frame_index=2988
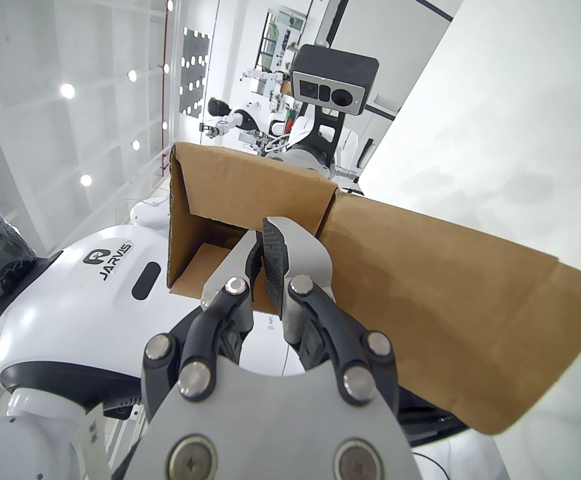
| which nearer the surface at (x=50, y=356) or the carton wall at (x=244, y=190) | the carton wall at (x=244, y=190) |
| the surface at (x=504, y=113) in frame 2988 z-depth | 0.317 m |
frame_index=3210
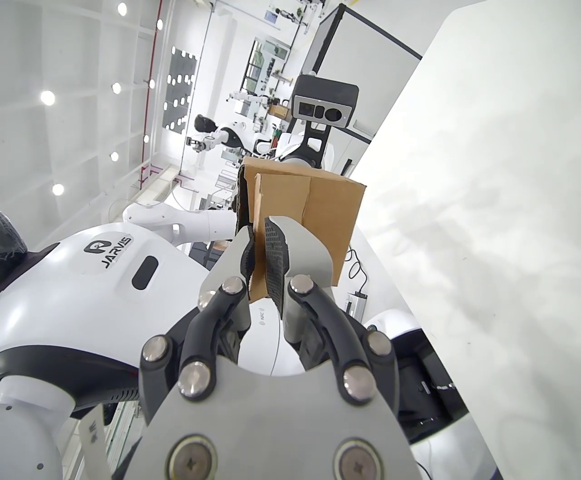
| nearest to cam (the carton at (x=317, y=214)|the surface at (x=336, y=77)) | the carton at (x=317, y=214) |
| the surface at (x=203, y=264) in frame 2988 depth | 0.179 m |
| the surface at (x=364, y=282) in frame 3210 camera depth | 1.596 m |
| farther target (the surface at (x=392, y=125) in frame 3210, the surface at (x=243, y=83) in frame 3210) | the surface at (x=243, y=83) in frame 3210 |
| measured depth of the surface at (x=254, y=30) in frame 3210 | 5.541 m |
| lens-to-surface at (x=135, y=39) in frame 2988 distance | 4.326 m |
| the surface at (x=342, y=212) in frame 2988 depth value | 0.140 m |
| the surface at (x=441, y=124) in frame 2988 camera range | 0.448 m |
